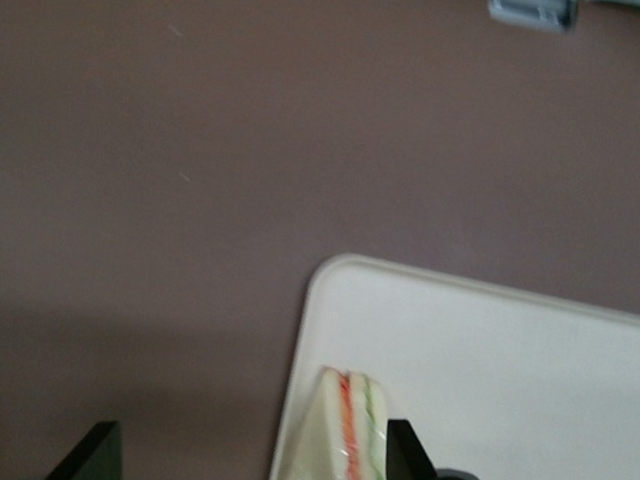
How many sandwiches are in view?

There is one sandwich in view.

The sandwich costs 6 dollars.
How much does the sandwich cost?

6 dollars

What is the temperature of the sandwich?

Can't tell from the photo

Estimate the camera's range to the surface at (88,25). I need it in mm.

365

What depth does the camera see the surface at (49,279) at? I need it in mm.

335

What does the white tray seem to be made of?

Probably plastic

